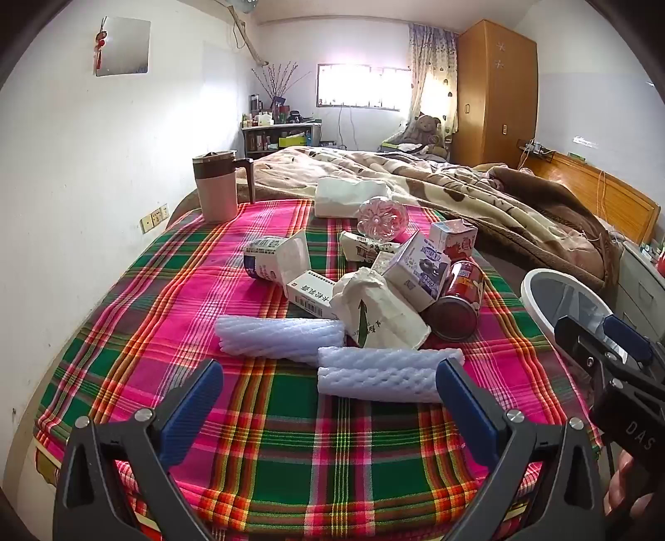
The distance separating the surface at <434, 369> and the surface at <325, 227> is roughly 32.1 centimeters.
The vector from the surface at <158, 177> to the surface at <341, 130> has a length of 193.6 centimeters.
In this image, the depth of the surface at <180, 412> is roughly 6.8 centimeters.
